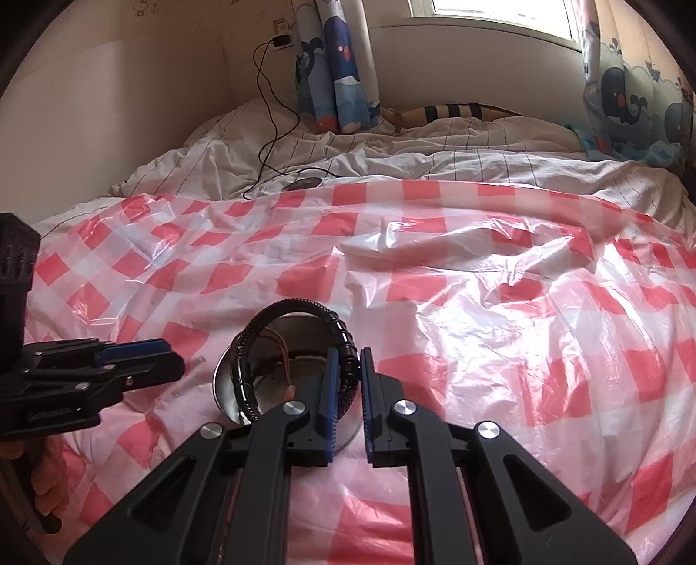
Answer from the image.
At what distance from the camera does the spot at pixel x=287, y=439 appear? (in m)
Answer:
around 0.069 m
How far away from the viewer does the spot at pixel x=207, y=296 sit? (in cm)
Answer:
around 27.0 cm
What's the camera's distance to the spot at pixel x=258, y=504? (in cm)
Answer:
around 4.2 cm
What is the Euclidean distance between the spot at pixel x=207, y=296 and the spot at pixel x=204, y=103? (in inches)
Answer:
around 36.8 in
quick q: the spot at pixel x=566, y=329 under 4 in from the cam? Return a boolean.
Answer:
false
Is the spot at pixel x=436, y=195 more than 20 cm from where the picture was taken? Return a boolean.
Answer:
true
